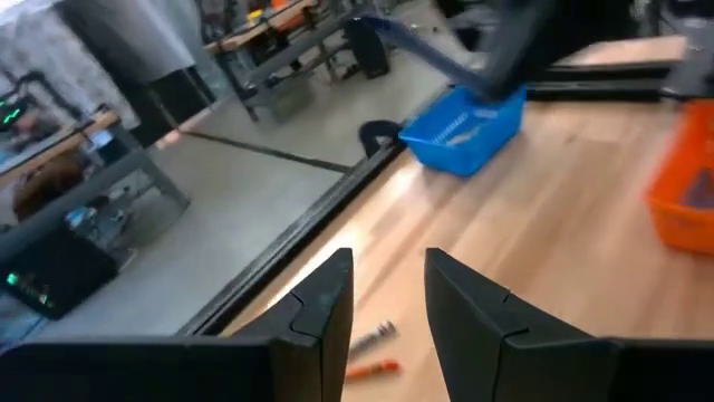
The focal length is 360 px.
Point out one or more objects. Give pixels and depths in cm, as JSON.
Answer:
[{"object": "orange crayon", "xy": [374, 369], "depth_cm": 32.2}, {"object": "grey crayon", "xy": [377, 333], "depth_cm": 34.9}]

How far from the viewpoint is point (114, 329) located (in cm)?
204.8

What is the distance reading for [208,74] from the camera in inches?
171.10

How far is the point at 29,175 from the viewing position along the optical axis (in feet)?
8.31

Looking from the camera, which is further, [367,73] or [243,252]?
[367,73]

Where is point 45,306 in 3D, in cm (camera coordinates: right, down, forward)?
(-204.6, 66.8, 232.9)

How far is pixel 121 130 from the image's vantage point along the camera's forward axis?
273.3 centimetres

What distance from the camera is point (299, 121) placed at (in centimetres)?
343.2

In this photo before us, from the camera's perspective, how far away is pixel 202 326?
429 mm

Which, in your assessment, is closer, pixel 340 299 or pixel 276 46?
pixel 340 299

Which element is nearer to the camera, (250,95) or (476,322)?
(476,322)

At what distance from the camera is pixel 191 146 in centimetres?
412.7

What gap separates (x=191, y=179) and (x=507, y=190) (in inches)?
135.45

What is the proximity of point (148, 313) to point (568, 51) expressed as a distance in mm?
2387

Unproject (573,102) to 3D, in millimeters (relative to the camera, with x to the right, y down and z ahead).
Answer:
(308, -146, 514)

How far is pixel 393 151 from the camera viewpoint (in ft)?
1.90

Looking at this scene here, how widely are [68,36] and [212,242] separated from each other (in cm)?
308.7

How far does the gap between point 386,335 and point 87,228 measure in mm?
3137
